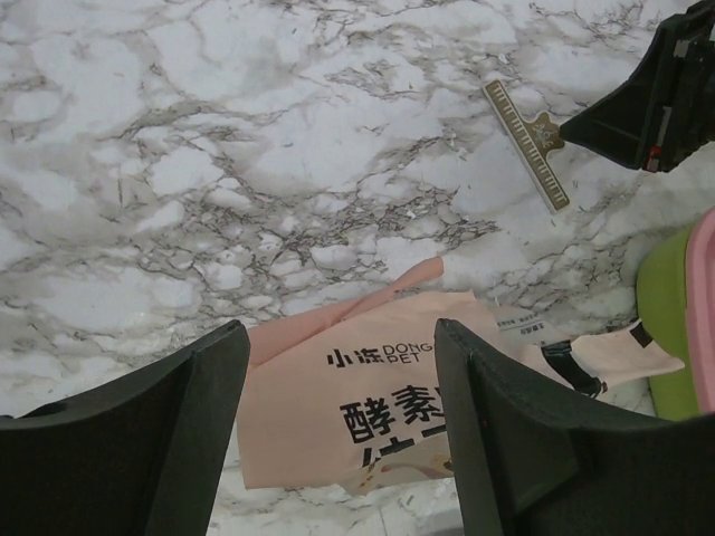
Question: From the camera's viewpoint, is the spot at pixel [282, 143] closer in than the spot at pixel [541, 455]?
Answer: no

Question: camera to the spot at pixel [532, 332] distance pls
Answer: 32 centimeters

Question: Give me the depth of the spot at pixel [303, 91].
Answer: 40 centimeters

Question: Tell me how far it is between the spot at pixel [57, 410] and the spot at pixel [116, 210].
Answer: 32 centimeters

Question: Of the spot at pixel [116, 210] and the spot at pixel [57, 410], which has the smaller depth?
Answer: the spot at pixel [57, 410]

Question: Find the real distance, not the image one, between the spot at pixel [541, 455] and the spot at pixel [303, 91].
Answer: 40 centimeters

